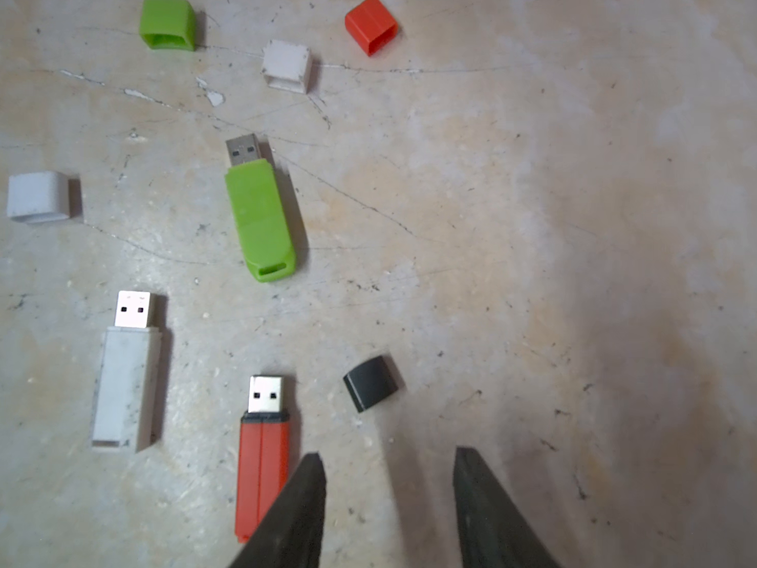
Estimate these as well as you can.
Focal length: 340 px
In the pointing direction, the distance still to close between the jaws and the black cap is 4.0 centimetres.
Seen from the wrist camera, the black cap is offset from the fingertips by 0.7 centimetres left.
